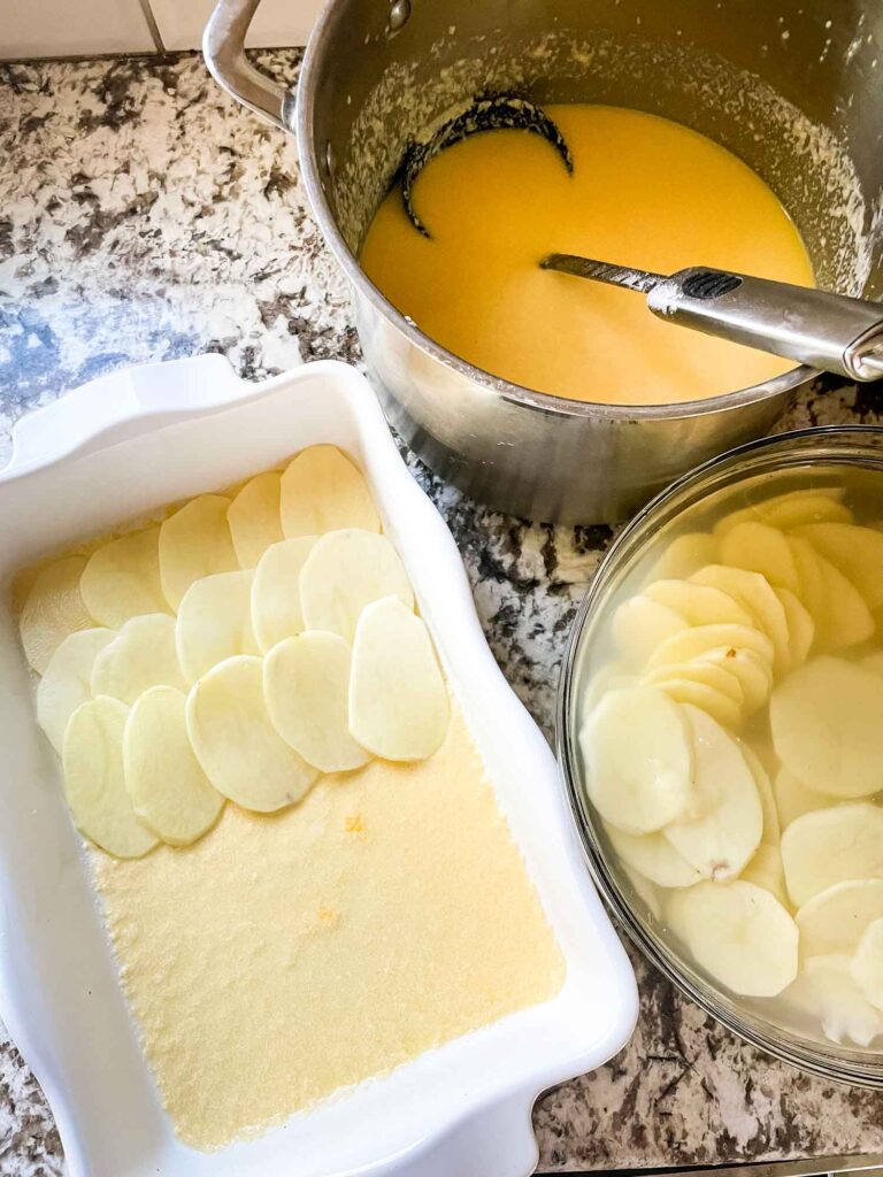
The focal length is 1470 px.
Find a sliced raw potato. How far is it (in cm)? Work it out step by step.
Position in the image: (720, 804)
Endpoints: (709, 717), (722, 879)
Size in the image = sqrt((722 - 709)^2 + (879 - 717)^2) = 163 px
Actual size ≈ 8.0 cm
Distance = focal length * actual size / size in the image = 1470 * 8.0 / 163 = 72.1 cm
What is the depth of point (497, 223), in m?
0.837
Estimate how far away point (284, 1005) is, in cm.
76.2
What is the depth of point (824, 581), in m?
0.757
